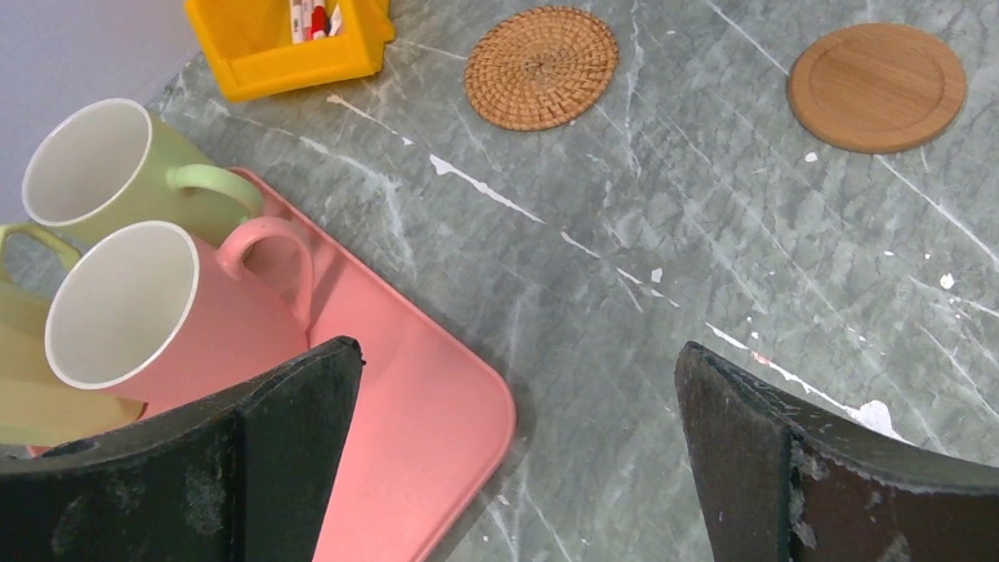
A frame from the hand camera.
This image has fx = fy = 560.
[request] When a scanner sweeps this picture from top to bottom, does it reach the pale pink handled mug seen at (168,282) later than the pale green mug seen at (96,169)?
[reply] yes
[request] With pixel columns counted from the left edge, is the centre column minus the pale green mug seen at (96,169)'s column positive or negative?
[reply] positive
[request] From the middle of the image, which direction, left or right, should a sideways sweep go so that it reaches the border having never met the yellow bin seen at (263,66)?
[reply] right
